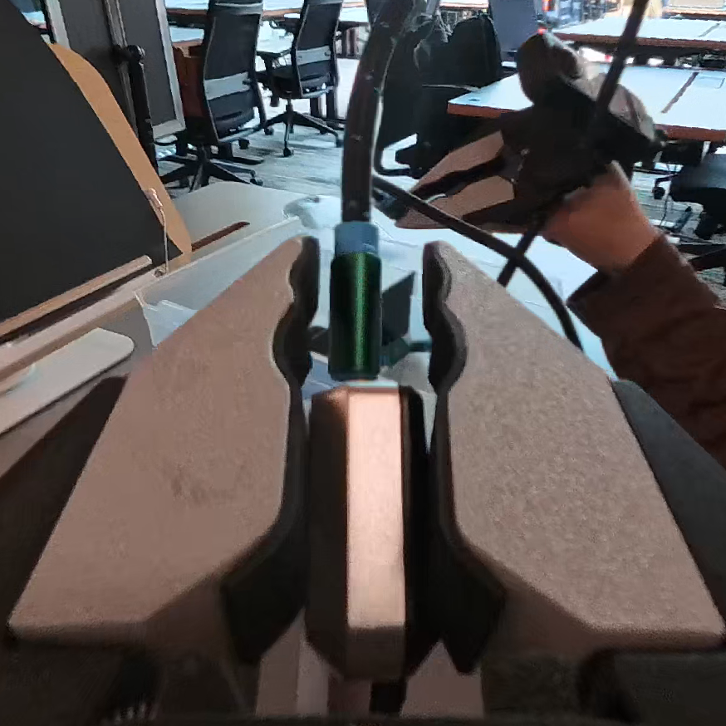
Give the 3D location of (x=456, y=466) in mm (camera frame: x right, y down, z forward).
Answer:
(11, 12, 82)

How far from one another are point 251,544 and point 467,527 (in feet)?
0.077

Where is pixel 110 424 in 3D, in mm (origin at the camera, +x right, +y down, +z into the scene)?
(-32, 7, 88)

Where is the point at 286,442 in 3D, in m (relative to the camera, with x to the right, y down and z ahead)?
(-0.009, 0.009, 0.084)

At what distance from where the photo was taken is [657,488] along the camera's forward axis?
0.258 feet

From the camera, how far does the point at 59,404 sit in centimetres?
58.0

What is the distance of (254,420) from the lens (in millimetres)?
89

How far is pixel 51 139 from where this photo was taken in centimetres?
54.1

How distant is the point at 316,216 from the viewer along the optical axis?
937 mm

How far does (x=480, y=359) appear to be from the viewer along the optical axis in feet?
0.322

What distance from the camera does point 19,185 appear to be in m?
0.511

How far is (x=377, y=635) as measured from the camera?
93mm

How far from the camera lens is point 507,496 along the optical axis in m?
0.078
